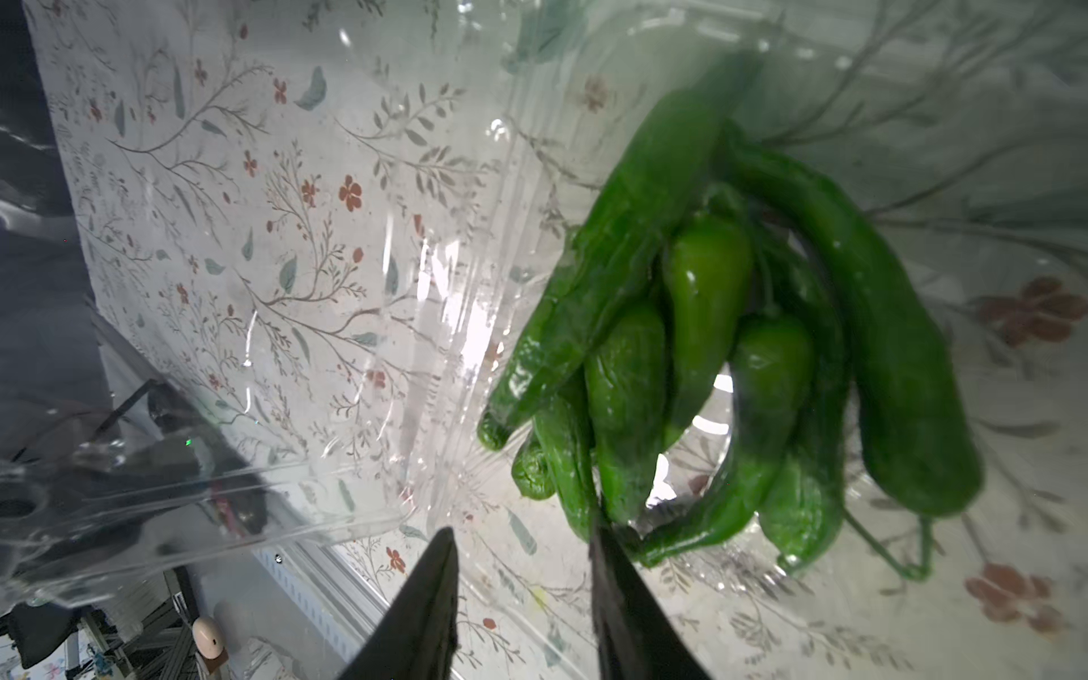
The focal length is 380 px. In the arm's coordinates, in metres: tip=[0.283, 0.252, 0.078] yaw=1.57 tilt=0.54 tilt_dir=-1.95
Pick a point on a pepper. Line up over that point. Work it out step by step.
Pepper: at (772, 360)
Where the gripper would land: (567, 495)
Offset right in the image: about 0.046 m
Offset up in the image: about 0.047 m
Image right, in the arm's axes = (cos(yaw), sin(yaw)) = (cos(1.57), sin(1.57)) = (0.001, 1.000)
Image up, in the arm's axes = (-sin(yaw), cos(yaw)) = (-1.000, 0.001)
Move = offset right * image right + offset up * image up = 0.046 * (0.001, 1.000) + 0.047 * (-1.000, 0.001) = (-0.047, 0.046) m
Target = tip + move = (0.283, 0.252) + (-0.047, 0.046) = (0.236, 0.298) m
Distance to move = sqrt((-0.047)^2 + 0.046^2) = 0.066 m
Already lined up (within 0.02 m)? 0.066 >= 0.02, so no
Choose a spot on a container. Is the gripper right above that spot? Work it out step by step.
Container: at (927, 100)
Where the gripper would land: (567, 495)
Offset right in the image: about 0.071 m
Offset up in the image: about 0.100 m
Image right, in the arm's axes = (cos(yaw), sin(yaw)) = (cos(1.57), sin(1.57)) = (0.001, 1.000)
Image up, in the arm's axes = (-sin(yaw), cos(yaw)) = (-1.000, 0.001)
Move = offset right * image right + offset up * image up = 0.071 * (0.001, 1.000) + 0.100 * (-1.000, 0.001) = (-0.100, 0.071) m
Target = tip + move = (0.283, 0.252) + (-0.100, 0.071) = (0.183, 0.323) m
Distance to move = sqrt((-0.100)^2 + 0.071^2) = 0.123 m
Lined up (within 0.02 m)? 0.123 >= 0.02, so no
